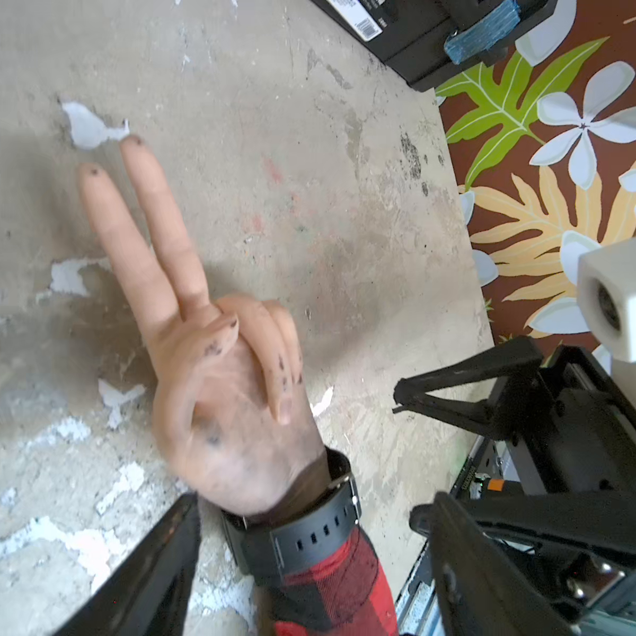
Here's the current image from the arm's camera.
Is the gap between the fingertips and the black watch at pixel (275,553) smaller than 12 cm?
Yes

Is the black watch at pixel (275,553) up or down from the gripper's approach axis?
Down

